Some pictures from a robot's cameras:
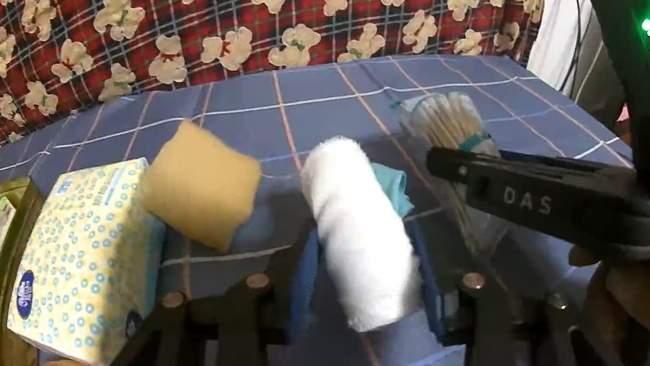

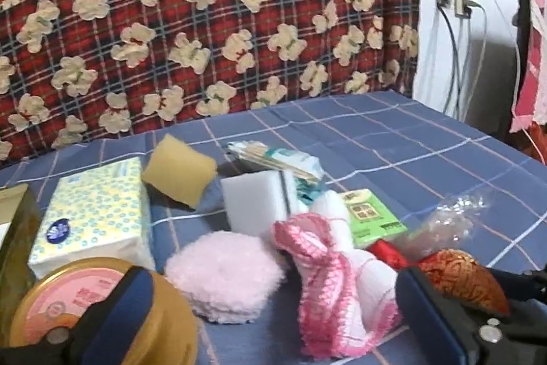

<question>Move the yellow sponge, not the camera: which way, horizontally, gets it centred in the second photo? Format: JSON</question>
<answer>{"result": "right"}</answer>
